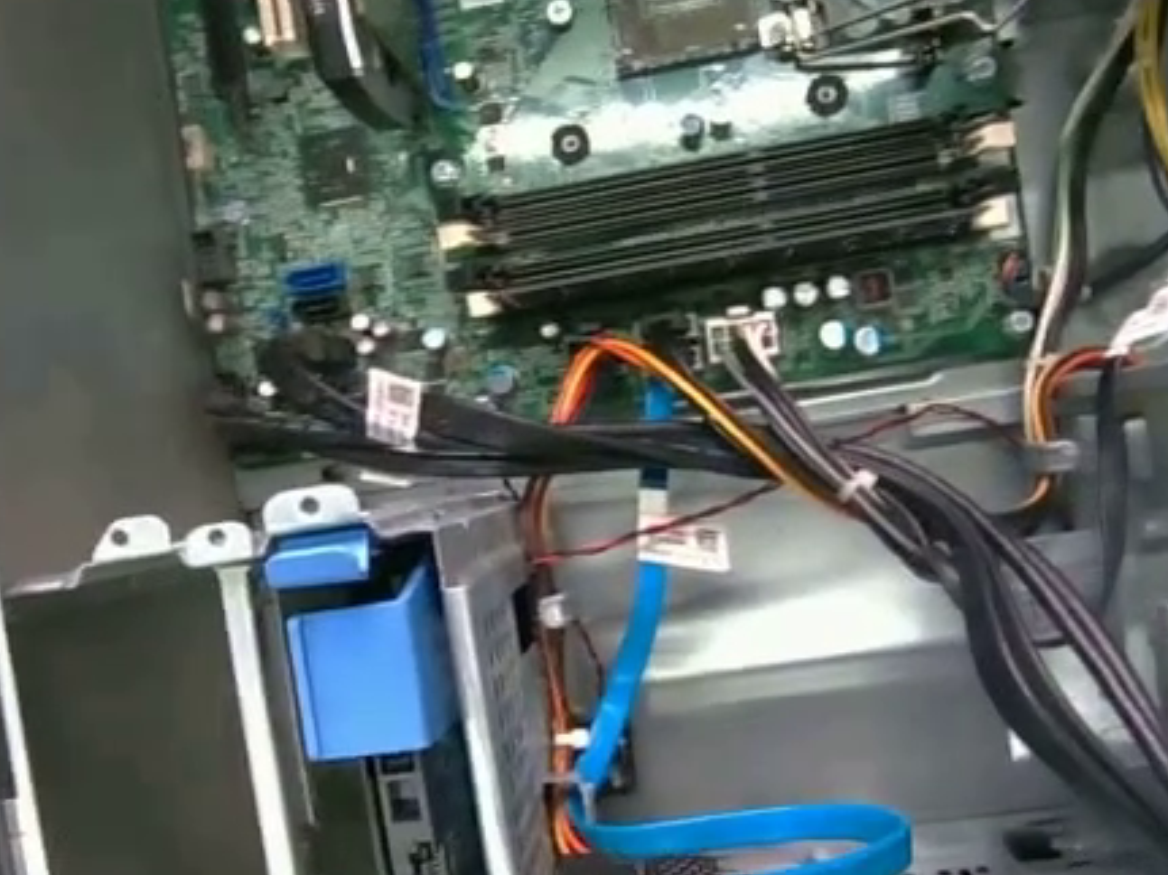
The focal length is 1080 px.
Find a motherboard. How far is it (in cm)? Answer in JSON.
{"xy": [529, 88], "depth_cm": 32.0}
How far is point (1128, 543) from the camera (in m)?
0.257
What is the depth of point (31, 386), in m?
0.215
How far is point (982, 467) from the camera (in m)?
0.318
